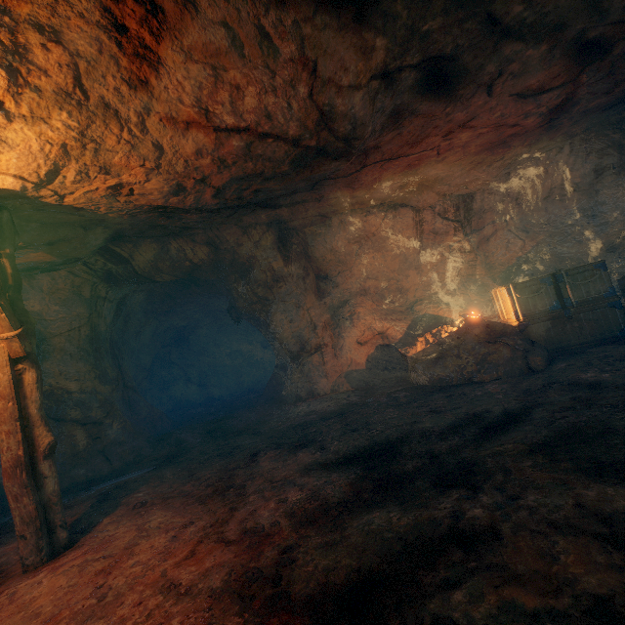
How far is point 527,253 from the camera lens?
9.88m

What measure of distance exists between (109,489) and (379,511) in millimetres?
5470

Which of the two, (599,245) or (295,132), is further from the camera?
(599,245)

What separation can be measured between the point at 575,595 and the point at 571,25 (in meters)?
6.46

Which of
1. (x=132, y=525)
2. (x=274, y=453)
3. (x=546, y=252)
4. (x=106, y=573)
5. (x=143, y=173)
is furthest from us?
(x=546, y=252)

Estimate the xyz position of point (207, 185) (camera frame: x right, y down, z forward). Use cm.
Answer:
(-176, -213, 523)

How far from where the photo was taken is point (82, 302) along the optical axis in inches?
309

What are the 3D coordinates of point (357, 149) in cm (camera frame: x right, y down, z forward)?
(72, -257, 493)

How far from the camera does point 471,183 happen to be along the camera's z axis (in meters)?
8.96

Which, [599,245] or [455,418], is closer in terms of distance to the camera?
[455,418]

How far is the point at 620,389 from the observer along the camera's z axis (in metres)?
4.32

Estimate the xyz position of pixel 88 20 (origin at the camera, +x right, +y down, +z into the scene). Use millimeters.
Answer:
(-2167, -2818, 3021)

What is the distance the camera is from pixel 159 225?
7176 mm

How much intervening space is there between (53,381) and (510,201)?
13390mm

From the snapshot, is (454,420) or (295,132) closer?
(295,132)

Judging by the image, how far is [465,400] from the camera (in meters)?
5.64

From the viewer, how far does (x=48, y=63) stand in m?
3.15

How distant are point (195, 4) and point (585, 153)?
990 cm

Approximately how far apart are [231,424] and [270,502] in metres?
5.17

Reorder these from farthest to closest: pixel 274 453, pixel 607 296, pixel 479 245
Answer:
pixel 479 245 → pixel 607 296 → pixel 274 453

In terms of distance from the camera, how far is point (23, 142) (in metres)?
3.59

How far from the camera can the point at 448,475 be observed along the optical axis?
11.2 ft

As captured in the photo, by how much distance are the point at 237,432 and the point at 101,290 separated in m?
5.18
